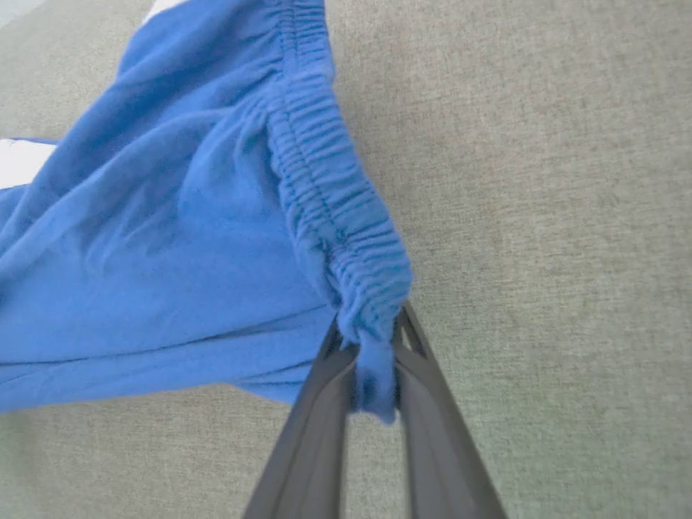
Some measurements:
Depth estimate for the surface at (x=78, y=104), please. 236 mm.
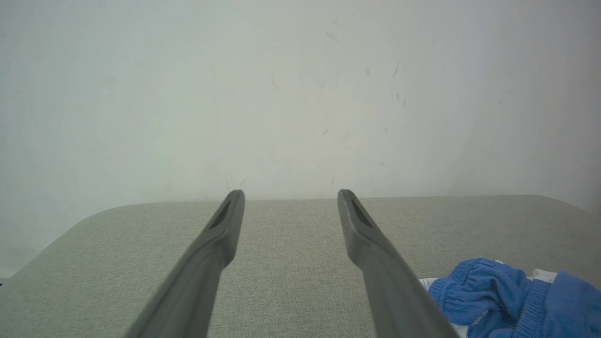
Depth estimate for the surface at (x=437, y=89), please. 540 mm.
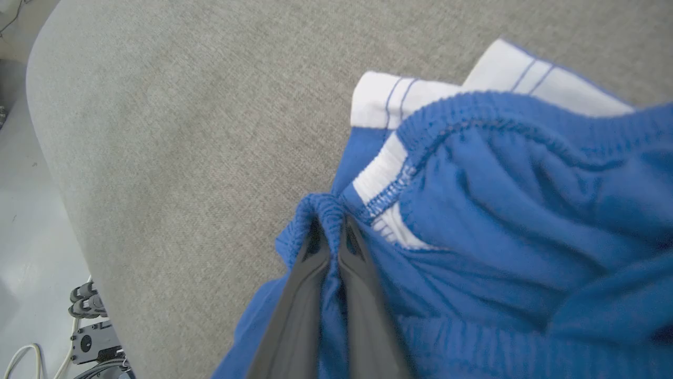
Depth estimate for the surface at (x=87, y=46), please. 166 mm.
